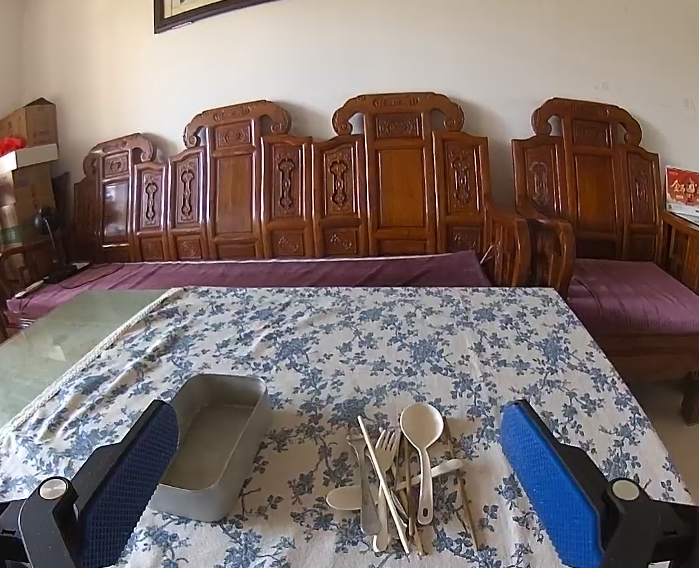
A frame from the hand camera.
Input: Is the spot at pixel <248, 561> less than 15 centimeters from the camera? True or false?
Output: false
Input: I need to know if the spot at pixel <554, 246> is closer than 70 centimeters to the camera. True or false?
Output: false
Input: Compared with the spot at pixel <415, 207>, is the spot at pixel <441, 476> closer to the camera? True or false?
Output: true
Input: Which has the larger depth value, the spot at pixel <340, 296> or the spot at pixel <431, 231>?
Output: spot at pixel <431, 231>
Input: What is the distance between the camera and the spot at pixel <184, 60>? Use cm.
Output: 154.9
